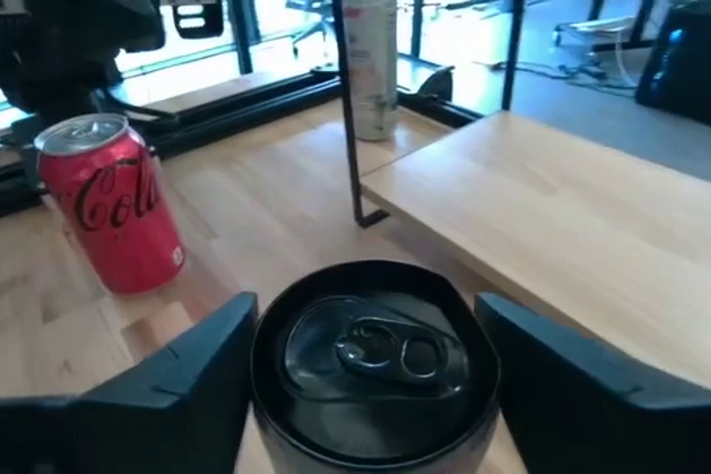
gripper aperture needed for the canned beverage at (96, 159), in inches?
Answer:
2.5 in
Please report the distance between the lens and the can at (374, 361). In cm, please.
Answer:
9.1 cm
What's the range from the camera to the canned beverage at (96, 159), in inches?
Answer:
10.1 in
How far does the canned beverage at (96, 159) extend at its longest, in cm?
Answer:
12.8 cm
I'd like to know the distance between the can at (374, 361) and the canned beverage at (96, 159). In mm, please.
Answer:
239 mm
